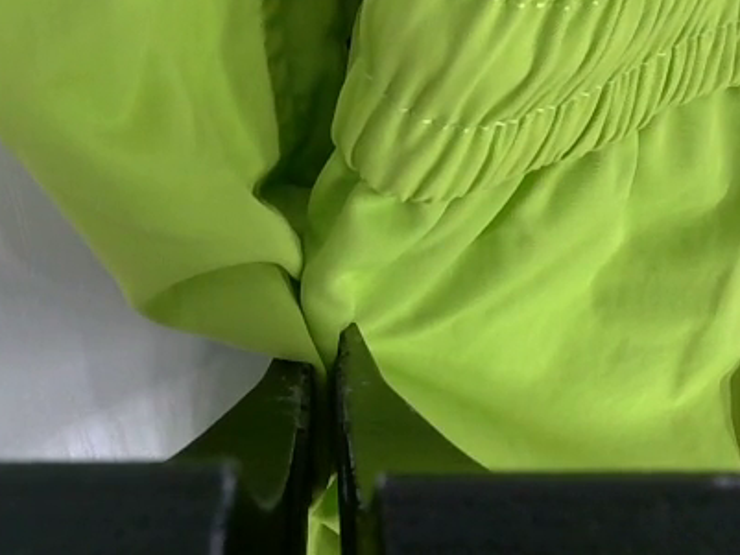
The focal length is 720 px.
Is it more than 8 inches from the camera to the stretchy waistband seen at (604, 10)? (Y/N)
=> N
whether pixel (61, 35) is farther from the viewer than pixel (226, 242)
(Y/N)
=> N
which of pixel (30, 45) and pixel (334, 351) does the camera see from farther away
=> pixel (334, 351)
